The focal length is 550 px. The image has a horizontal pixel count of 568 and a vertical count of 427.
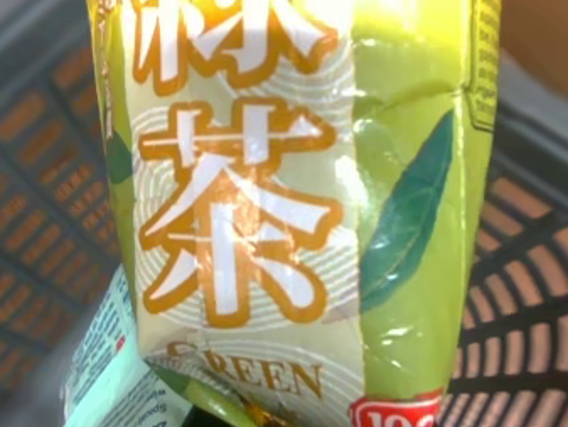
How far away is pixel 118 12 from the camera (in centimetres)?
7.0

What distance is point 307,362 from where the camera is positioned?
0.067 meters

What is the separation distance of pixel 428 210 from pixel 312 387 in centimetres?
2.6

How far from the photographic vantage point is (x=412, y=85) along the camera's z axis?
64mm

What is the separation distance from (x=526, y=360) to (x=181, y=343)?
243mm

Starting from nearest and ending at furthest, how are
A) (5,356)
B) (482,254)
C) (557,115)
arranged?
(557,115) < (482,254) < (5,356)

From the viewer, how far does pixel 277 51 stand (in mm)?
64

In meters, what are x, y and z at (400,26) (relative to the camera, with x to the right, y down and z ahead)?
(0.014, -0.022, 0.063)

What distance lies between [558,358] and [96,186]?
0.864 ft

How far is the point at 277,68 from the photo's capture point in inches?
2.54

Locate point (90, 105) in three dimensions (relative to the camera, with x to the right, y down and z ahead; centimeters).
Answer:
(-9.7, -5.4, 27.5)

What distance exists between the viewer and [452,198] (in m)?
0.066

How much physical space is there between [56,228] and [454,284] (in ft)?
0.968

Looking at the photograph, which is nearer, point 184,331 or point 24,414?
point 184,331

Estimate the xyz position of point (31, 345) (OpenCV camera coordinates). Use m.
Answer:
(-0.170, 0.088, 0.375)

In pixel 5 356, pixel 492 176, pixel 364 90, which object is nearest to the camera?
pixel 364 90

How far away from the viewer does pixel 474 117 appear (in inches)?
2.63

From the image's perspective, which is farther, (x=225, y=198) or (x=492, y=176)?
(x=492, y=176)

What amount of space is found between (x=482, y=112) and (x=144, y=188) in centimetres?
4.5

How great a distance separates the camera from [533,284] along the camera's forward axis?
0.875ft

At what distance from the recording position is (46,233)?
315mm

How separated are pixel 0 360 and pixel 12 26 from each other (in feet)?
0.757

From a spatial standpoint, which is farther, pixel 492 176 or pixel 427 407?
pixel 492 176
